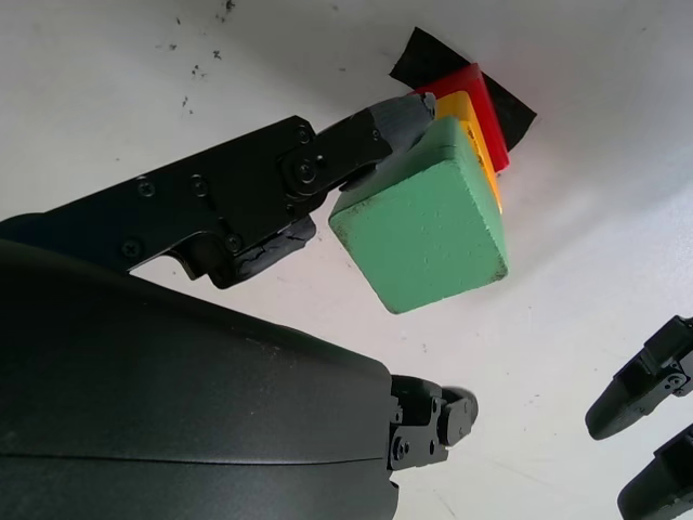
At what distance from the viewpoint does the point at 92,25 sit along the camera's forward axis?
10.81 inches

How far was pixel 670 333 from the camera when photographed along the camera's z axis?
17.5cm

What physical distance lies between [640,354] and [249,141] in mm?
190

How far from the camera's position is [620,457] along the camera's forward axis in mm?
359

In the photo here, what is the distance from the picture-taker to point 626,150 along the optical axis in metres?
0.24

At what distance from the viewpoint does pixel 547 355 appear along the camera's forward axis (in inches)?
12.70

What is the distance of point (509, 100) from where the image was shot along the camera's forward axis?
9.41 inches

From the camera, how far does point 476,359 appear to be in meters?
0.34

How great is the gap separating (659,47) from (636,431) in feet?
0.94

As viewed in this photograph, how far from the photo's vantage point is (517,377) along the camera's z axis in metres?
0.34

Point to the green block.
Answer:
[423,222]

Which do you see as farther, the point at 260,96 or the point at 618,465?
the point at 618,465

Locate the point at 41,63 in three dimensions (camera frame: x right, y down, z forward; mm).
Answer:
(-221, -139, 297)

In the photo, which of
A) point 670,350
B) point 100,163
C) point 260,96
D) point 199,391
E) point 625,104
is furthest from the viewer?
point 100,163

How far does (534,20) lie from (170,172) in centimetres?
22.1

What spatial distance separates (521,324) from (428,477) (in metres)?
0.21

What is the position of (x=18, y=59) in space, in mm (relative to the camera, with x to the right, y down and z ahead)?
(-238, -143, 298)

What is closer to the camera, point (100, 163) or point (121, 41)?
point (121, 41)
